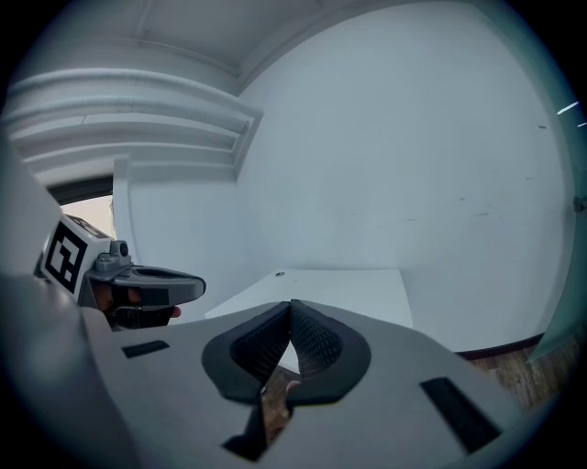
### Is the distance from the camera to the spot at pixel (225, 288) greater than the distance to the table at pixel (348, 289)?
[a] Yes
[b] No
a

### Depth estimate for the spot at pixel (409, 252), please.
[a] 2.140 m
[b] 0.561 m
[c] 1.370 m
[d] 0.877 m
b

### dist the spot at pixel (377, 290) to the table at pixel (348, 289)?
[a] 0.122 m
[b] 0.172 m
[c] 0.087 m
a

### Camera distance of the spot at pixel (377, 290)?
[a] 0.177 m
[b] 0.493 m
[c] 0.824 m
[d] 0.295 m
b

